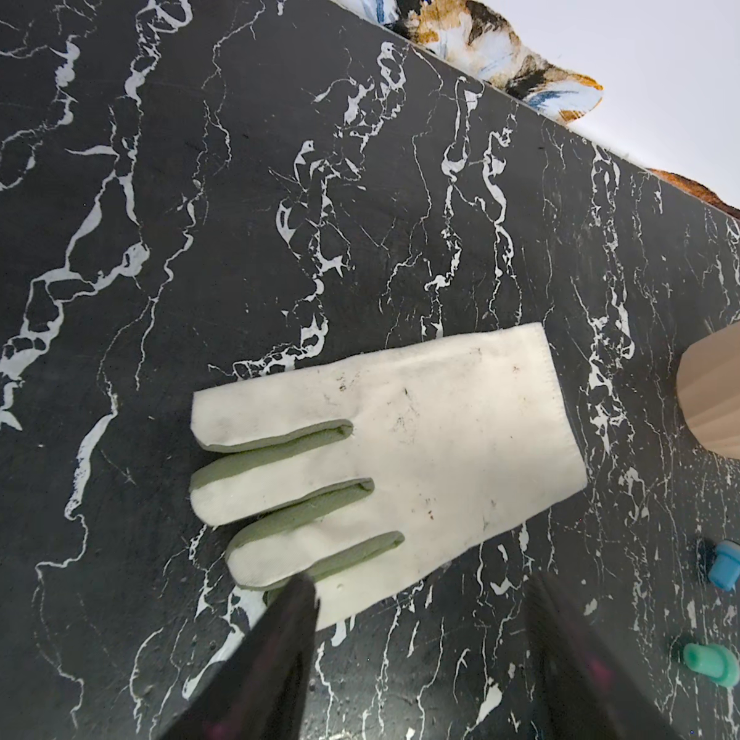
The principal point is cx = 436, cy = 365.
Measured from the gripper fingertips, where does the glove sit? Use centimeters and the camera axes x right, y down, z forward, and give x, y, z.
(-1.7, 0.4, 16.7)
